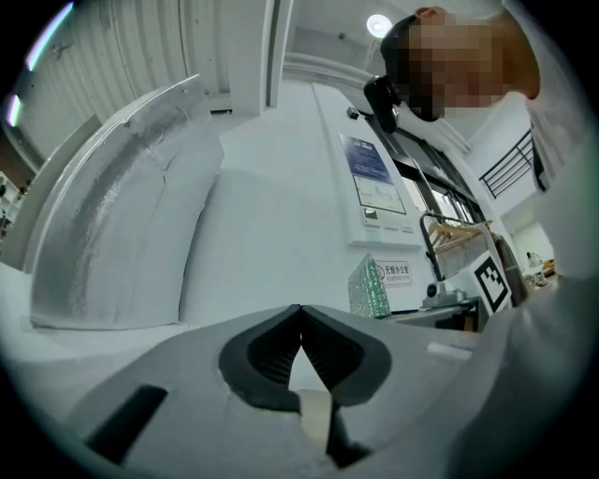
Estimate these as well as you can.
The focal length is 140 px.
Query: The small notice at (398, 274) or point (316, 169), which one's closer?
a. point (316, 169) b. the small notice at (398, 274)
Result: b
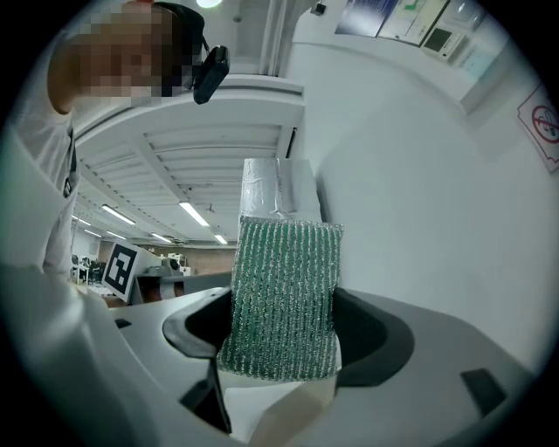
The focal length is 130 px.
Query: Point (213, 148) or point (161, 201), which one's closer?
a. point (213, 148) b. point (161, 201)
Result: a
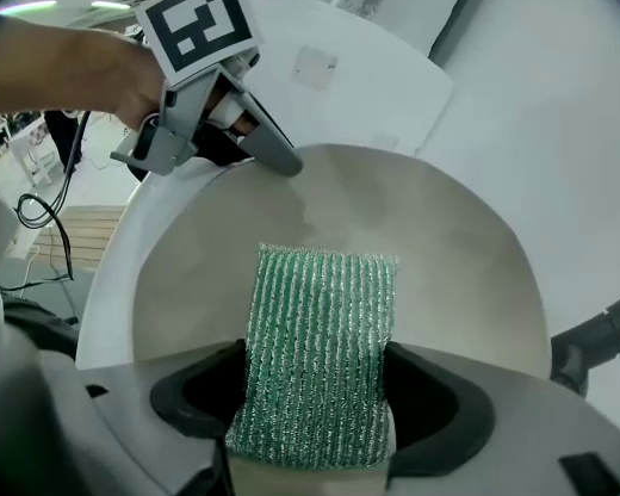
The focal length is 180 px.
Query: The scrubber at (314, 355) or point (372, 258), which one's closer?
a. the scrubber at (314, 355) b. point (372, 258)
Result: a
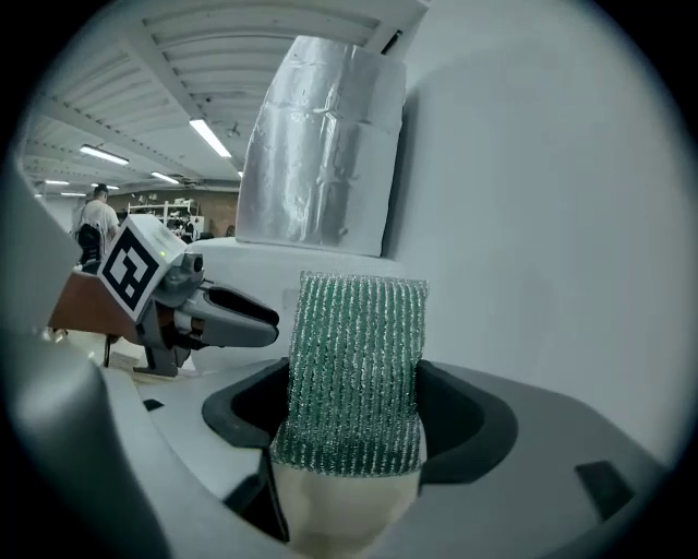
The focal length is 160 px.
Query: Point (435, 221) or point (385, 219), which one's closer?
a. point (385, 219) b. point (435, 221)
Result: b
